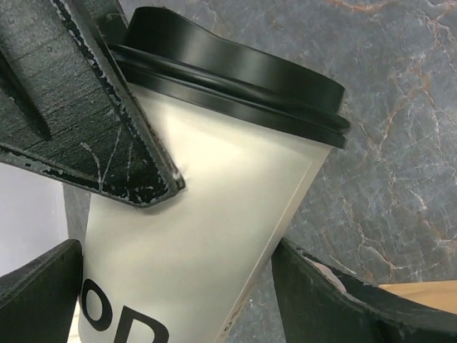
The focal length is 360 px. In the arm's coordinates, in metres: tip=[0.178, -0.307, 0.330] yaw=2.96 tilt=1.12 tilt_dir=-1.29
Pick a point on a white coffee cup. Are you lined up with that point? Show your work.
White coffee cup: pixel (178, 253)
Spot straight below the gripper: (175, 245)
Offset right in the picture ≈ 0.027 m
Offset up in the picture ≈ 0.000 m
Picture right, in the arm's axes = (cos(yaw), sin(yaw)) = (cos(2.96), sin(2.96)) = (-0.984, 0.181)
Picture up, in the arm's axes = (-sin(yaw), cos(yaw)) = (-0.181, -0.984)
Move = offset right · picture right + offset up · picture up = 0.027 · (-0.984, 0.181) + 0.000 · (-0.181, -0.984) = (-0.027, 0.005) m
Goal = tip + move = (0.178, -0.307) + (-0.027, 0.005) = (0.151, -0.302) m
Length of the move = √((-0.027)² + 0.005²) = 0.027 m
Lined up (within 0.02 m)? 0.027 ≥ 0.02, so no
